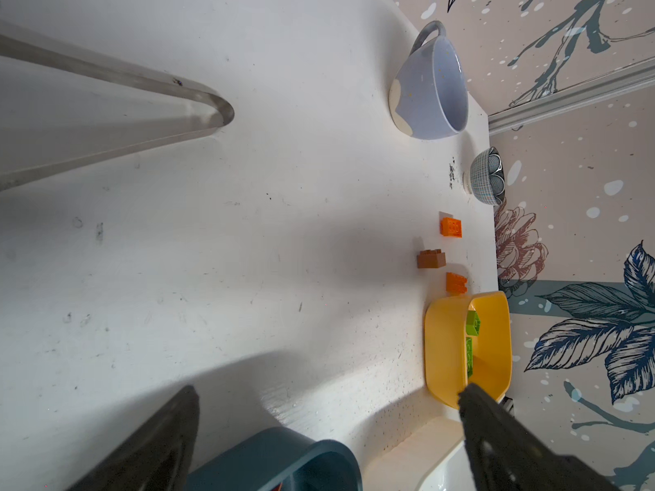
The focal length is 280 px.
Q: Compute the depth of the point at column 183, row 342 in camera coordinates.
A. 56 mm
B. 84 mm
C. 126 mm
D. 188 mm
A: D
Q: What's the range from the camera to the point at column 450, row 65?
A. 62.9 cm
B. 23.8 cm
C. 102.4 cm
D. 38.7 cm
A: D
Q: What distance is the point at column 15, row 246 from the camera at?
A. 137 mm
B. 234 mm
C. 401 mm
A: A
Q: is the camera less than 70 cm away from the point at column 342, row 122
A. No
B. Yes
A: B
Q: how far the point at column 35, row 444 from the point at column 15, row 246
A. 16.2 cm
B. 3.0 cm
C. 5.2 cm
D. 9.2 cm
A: D
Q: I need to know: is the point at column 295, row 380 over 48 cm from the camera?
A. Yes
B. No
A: B
